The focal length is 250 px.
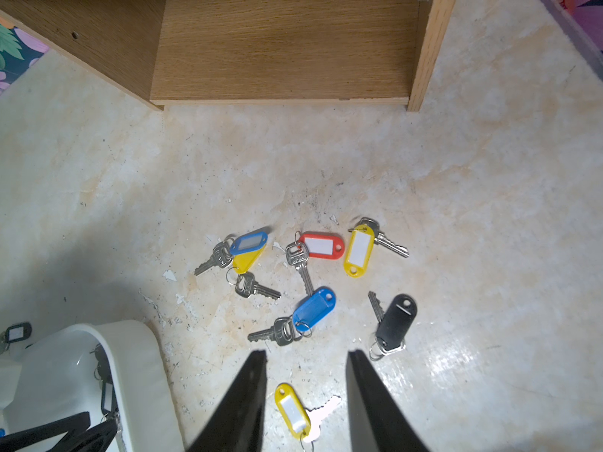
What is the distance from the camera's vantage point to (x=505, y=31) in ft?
0.79

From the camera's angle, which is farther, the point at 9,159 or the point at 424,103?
the point at 9,159

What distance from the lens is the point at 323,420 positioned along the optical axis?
0.25 m

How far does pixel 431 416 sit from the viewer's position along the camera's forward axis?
226 mm

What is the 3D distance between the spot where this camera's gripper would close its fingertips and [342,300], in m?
0.16

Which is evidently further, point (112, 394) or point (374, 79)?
point (112, 394)

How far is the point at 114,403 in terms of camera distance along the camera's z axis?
307 millimetres

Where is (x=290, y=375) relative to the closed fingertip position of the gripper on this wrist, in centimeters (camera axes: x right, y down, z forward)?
(-0.9, 9.2, 16.3)

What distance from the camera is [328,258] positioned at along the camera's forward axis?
0.26 m

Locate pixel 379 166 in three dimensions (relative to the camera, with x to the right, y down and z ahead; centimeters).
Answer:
(7.7, -5.5, 25.3)

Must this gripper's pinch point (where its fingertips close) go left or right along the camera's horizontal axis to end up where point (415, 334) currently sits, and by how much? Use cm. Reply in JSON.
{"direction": "right", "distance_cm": 10.4}

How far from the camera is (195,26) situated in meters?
0.29

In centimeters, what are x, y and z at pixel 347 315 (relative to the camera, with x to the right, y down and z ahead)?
(4.5, 8.1, 25.0)

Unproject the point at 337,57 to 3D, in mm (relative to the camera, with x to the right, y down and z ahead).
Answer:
(35, -156, 251)

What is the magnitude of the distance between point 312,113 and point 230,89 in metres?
0.10

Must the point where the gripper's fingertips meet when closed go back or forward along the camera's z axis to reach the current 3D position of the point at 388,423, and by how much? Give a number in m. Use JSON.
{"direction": "back", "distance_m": 0.033}

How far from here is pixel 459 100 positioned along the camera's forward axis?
0.24 meters

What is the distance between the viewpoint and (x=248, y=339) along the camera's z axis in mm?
272

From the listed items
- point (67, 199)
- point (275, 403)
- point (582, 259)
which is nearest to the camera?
point (582, 259)

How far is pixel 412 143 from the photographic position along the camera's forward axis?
0.815 ft

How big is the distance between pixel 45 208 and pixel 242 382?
483 mm

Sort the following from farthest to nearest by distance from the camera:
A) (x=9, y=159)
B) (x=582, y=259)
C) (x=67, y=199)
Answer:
(x=9, y=159) > (x=67, y=199) > (x=582, y=259)

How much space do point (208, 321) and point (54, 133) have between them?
376 mm

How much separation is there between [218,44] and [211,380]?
354 mm

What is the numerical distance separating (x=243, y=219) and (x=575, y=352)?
12.17 inches

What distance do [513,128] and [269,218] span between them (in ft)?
0.79
